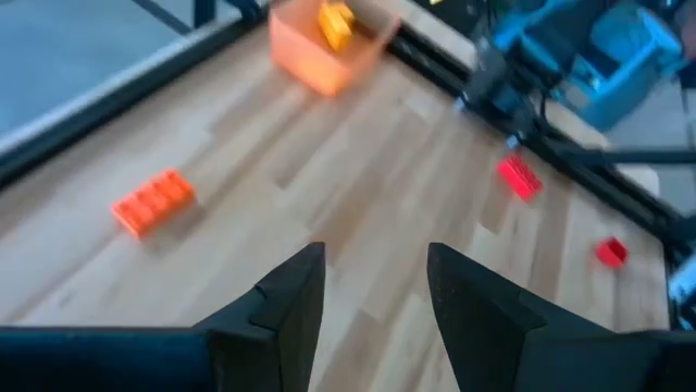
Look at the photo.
Measure the width of the orange two-by-four brick @ 163,196 from the image. (in inches) Answer in JSON. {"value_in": 1.4}
